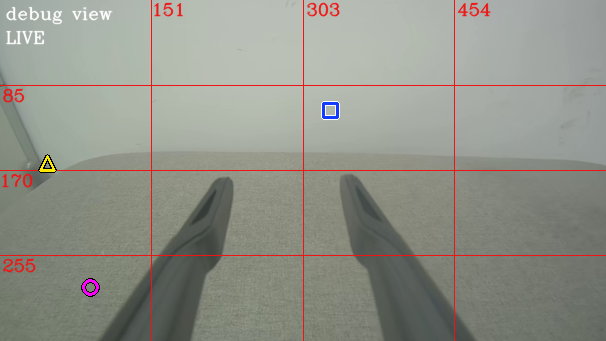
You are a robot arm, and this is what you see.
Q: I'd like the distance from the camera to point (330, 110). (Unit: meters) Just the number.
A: 0.65
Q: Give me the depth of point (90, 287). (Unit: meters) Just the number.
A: 0.24
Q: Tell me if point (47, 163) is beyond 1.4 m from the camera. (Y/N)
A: N
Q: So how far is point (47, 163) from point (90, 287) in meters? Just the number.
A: 0.68
